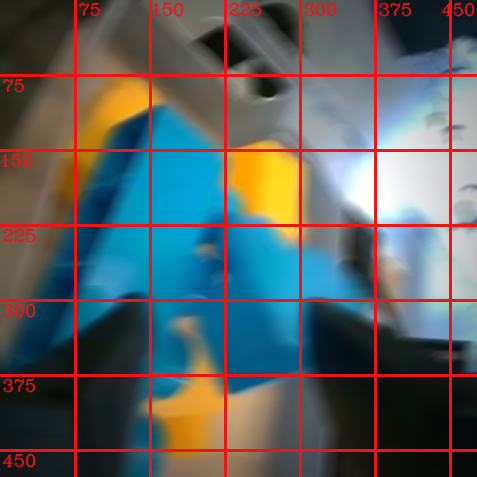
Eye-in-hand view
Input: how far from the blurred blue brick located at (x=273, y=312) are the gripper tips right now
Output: Approximately 3.9 cm.
